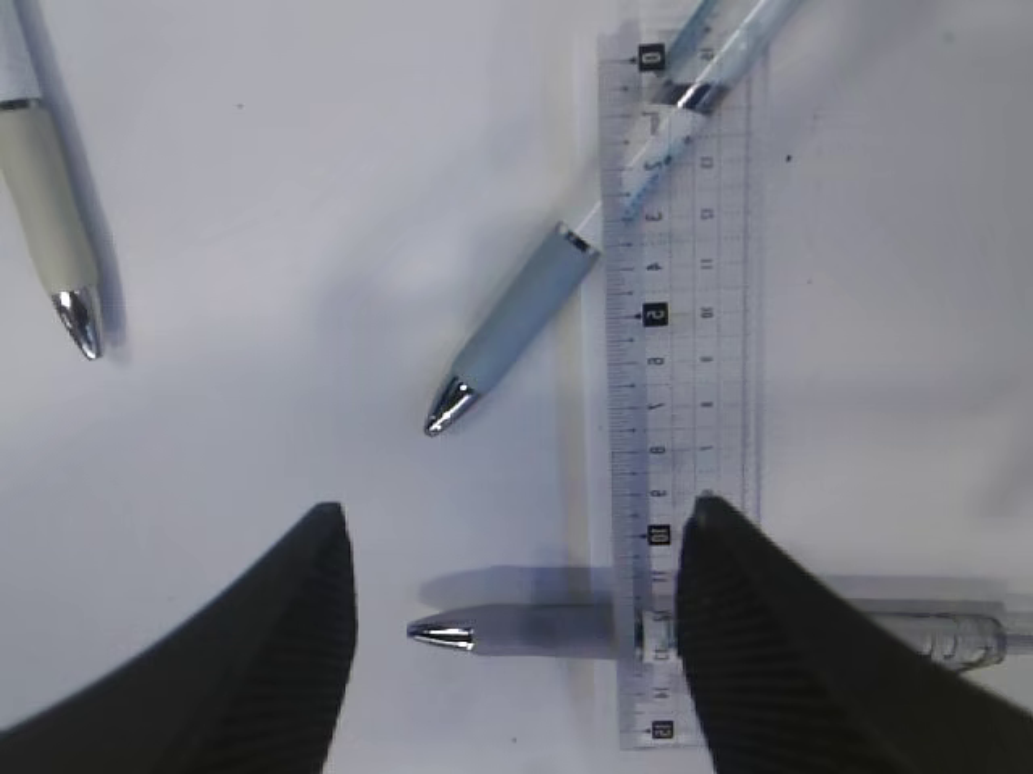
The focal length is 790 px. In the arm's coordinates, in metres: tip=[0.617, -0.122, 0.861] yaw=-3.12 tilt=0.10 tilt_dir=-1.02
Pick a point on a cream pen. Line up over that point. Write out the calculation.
Cream pen: pixel (47, 192)
Spot straight below the gripper: (521, 374)
Offset right in the image ≈ -0.099 m
Offset up in the image ≈ 0.040 m
Image right, in the arm's axes = (cos(yaw), sin(yaw)) = (cos(-3.12), sin(-3.12)) = (-1.000, -0.022)
Image up, in the arm's axes = (-sin(yaw), cos(yaw)) = (0.022, -1.000)
Move = offset right × image right + offset up × image up = -0.099 × (-1.000, -0.022) + 0.040 × (0.022, -1.000) = (0.100, -0.038) m
New position = tip + move = (0.617, -0.122) + (0.100, -0.038) = (0.717, -0.160) m
Distance to move = √(0.100² + (-0.038)²) = 0.107 m
Lined up before the move (within 0.02 m)? 0.107 ≥ 0.02, so no
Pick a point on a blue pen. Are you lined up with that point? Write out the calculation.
Blue pen: pixel (526, 315)
Spot straight below the gripper: (521, 374)
Offset right in the image ≈ 0.001 m
Offset up in the image ≈ 0.016 m
Image right, in the arm's axes = (cos(yaw), sin(yaw)) = (cos(-3.12), sin(-3.12)) = (-1.000, -0.022)
Image up, in the arm's axes = (-sin(yaw), cos(yaw)) = (0.022, -1.000)
Move = offset right × image right + offset up × image up = 0.001 × (-1.000, -0.022) + 0.016 × (0.022, -1.000) = (-0.001, -0.016) m
New position = tip + move = (0.617, -0.122) + (-0.001, -0.016) = (0.616, -0.138) m
Distance to move = √((-0.001)² + (-0.016)²) = 0.016 m
Lined up (within 0.02 m)? 0.016 < 0.02, so yes
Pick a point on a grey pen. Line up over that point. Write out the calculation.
Grey pen: pixel (543, 629)
Spot straight below the gripper: (521, 374)
Offset right in the image ≈ 0.006 m
Offset up in the image ≈ -0.060 m
Image right, in the arm's axes = (cos(yaw), sin(yaw)) = (cos(-3.12), sin(-3.12)) = (-1.000, -0.022)
Image up, in the arm's axes = (-sin(yaw), cos(yaw)) = (0.022, -1.000)
Move = offset right × image right + offset up × image up = 0.006 × (-1.000, -0.022) + (-0.060) × (0.022, -1.000) = (-0.007, 0.060) m
New position = tip + move = (0.617, -0.122) + (-0.007, 0.060) = (0.610, -0.062) m
Distance to move = √((-0.007)² + 0.060²) = 0.060 m
Lined up before the move (within 0.02 m)? 0.060 ≥ 0.02, so no
